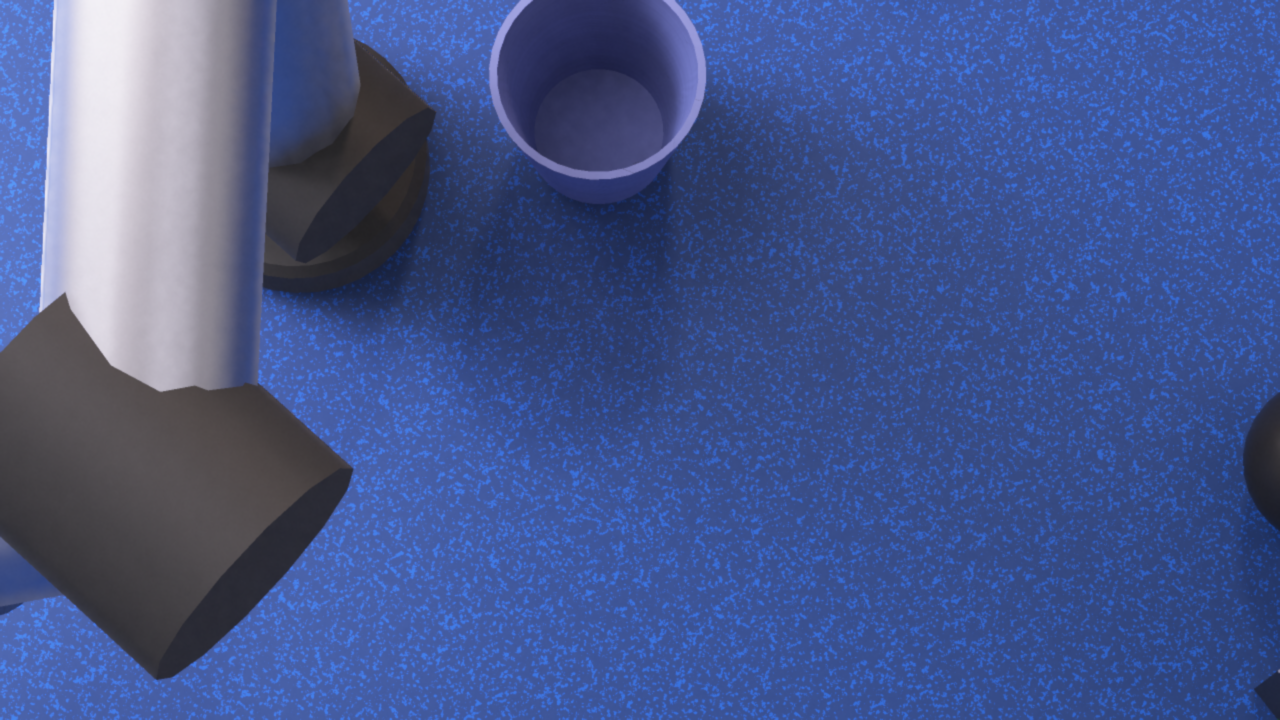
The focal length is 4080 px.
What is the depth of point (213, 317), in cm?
108.9
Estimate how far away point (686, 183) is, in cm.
163.6
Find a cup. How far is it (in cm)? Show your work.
Position in the image: (597, 90)
Endpoints: (493, 102), (701, 102)
Span in pixels = 701 − 493 = 208 px
True span ≈ 7.9 cm
Distance = focal length × true span / span in pixels = 4080 × 7.9 / 208 = 155.0 cm
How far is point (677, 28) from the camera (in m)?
1.563
